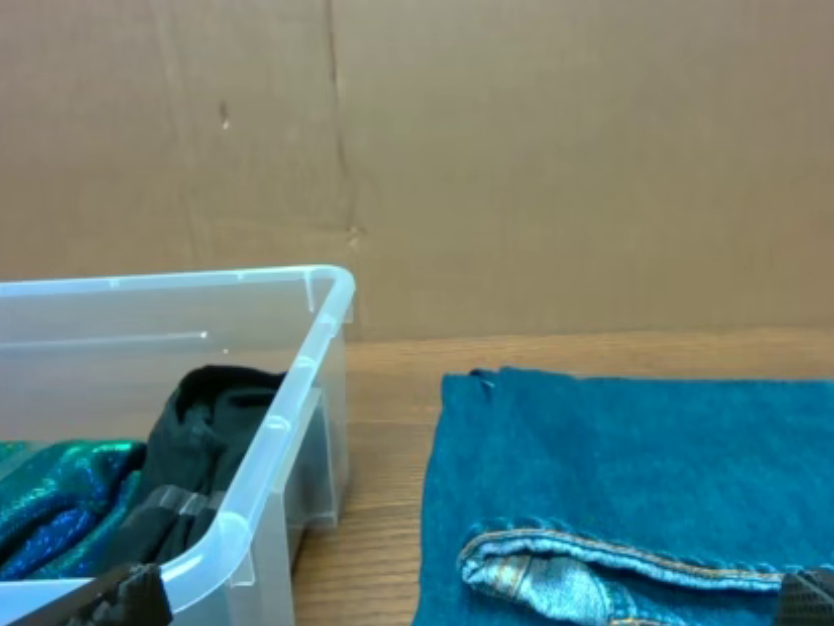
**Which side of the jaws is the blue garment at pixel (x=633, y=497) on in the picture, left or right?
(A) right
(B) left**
(A)

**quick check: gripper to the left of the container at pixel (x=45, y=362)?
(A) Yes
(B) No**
(B)

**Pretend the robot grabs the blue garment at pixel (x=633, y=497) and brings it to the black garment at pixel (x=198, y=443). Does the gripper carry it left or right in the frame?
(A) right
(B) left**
(B)

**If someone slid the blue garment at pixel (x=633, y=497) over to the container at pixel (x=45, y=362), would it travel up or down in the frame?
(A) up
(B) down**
(A)

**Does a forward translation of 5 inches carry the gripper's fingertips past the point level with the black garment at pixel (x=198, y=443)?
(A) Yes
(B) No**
(B)

